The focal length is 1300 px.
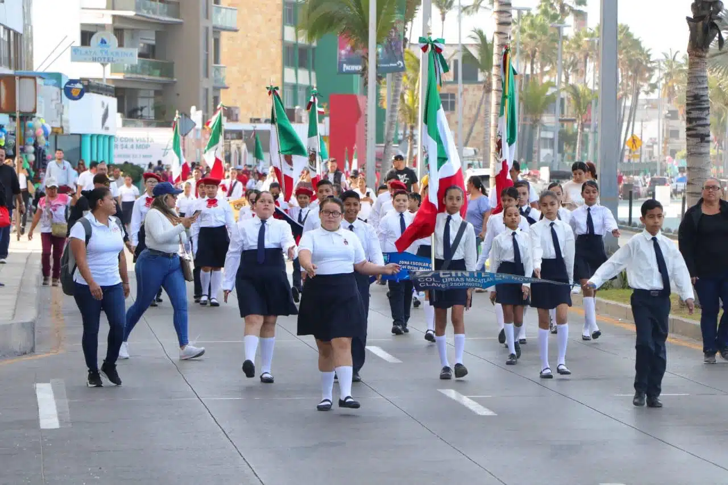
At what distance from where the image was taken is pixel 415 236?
39.5 ft

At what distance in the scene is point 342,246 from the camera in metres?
10.1

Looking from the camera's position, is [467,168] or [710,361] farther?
[467,168]

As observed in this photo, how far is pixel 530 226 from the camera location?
12.8 metres

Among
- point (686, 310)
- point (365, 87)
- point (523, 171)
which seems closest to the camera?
point (686, 310)

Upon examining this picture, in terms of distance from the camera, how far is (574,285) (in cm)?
1216

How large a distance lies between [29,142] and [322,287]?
25614 millimetres

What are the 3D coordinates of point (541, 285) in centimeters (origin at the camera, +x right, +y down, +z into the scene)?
(168, 40, 1223)

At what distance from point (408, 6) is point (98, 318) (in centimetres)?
3424

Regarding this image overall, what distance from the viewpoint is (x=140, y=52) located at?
72.4m

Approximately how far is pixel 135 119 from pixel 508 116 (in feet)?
171

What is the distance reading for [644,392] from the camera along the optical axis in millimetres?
10453

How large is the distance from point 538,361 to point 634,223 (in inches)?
989

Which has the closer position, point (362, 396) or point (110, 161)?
point (362, 396)

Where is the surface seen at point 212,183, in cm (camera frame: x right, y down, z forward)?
(-207, -81, 1767)

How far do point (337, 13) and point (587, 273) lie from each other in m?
24.2

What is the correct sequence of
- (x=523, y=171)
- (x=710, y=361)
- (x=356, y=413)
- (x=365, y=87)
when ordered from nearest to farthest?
(x=356, y=413), (x=710, y=361), (x=365, y=87), (x=523, y=171)

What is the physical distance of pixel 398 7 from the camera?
39.0 m

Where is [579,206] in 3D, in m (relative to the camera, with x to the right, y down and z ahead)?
(2.61, -0.44, 15.73)

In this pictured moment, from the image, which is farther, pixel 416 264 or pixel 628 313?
pixel 628 313

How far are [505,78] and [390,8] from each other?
19.0 m

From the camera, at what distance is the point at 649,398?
1038cm

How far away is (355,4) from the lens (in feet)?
123
